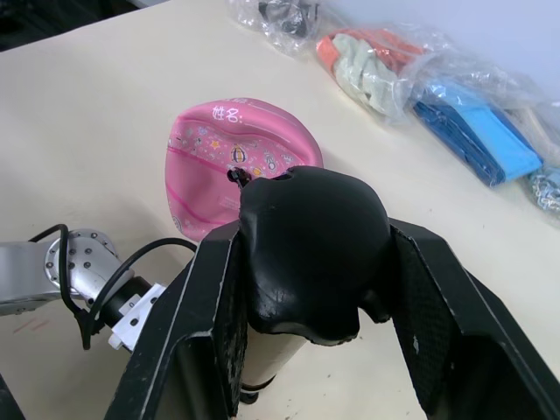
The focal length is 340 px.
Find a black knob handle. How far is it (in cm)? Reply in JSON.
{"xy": [311, 244], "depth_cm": 7.5}
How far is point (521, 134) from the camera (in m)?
0.569
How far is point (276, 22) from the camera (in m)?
0.662
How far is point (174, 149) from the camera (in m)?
0.344
